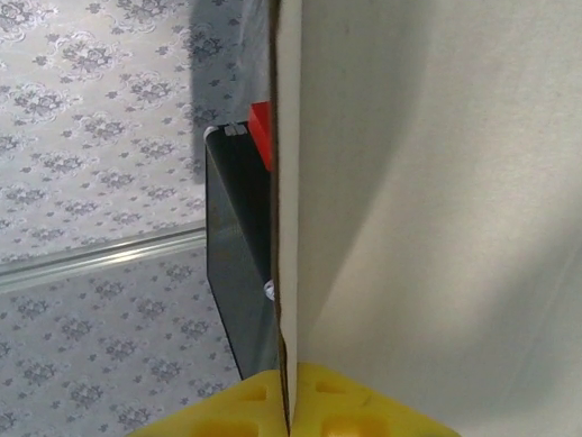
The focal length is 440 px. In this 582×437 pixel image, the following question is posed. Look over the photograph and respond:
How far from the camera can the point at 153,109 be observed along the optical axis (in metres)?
0.580

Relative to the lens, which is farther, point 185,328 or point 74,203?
point 185,328

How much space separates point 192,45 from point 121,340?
0.519m

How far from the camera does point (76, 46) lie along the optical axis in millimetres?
468

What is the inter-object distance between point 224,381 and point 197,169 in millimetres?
368

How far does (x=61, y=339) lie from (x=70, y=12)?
548mm

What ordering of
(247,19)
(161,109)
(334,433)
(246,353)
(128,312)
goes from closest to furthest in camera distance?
(334,433), (247,19), (246,353), (161,109), (128,312)

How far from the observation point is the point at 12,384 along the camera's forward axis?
69.6 cm

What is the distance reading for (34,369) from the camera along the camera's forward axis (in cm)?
71.4

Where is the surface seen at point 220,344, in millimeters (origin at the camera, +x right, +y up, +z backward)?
(-127, -228, -787)

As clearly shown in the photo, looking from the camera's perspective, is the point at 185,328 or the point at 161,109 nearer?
the point at 161,109

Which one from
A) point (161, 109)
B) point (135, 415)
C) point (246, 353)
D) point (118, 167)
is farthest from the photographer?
point (135, 415)

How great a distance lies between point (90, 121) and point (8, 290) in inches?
16.17

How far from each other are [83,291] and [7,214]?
0.205m

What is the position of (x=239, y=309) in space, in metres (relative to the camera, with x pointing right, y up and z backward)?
(-0.056, -0.100, -0.481)

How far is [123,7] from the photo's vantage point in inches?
17.70

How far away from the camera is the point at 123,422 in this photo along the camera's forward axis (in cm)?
69.5

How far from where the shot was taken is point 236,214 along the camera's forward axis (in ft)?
1.290

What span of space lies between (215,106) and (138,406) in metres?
0.499

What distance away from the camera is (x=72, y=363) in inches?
28.66

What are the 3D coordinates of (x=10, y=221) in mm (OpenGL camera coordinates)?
(-436, -5, -671)

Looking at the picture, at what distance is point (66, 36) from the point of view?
17.89 inches

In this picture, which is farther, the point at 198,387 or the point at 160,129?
the point at 198,387
